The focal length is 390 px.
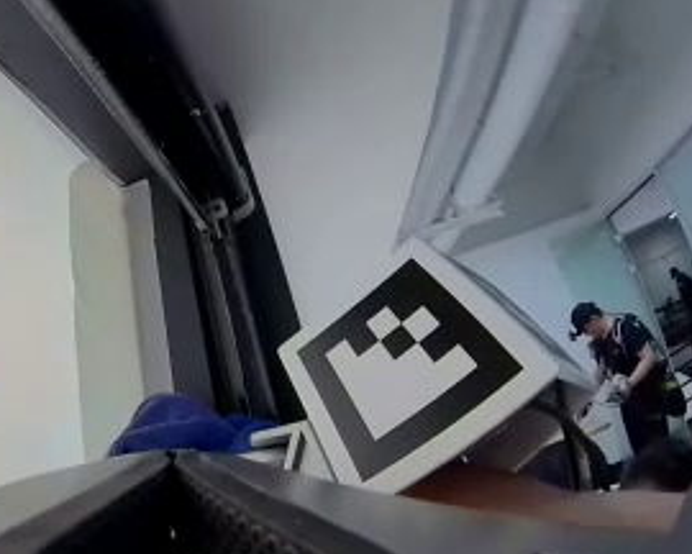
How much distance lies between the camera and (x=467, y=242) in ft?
13.603

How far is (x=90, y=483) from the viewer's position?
0.225 feet

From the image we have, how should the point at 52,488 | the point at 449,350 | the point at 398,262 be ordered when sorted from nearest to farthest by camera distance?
the point at 52,488 → the point at 449,350 → the point at 398,262

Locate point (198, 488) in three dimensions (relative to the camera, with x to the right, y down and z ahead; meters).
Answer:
(-0.032, 0.053, 0.084)

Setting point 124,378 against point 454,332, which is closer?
point 454,332

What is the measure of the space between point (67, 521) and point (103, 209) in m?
0.256

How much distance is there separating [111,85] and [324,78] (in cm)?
28.0

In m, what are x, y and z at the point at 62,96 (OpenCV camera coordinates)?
(-0.170, -0.120, 0.185)

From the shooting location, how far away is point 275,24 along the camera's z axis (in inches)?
11.52

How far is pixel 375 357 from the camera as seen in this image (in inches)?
5.14

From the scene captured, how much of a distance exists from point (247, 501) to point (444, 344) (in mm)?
72

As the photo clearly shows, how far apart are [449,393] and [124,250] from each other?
26.0 centimetres

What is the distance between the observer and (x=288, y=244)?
691 millimetres

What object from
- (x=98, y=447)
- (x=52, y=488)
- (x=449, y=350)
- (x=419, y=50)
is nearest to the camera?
(x=52, y=488)

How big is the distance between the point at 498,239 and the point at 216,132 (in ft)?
14.516

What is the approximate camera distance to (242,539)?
76 mm

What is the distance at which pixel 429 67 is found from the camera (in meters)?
0.419

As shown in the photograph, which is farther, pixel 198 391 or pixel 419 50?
pixel 419 50

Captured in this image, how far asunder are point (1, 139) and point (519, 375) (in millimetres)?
254

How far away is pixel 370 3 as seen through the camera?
0.314 meters

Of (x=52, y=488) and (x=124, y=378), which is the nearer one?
(x=52, y=488)

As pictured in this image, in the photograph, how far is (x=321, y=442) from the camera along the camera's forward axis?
123mm

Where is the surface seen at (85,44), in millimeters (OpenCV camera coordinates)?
(-91, -92, 110)
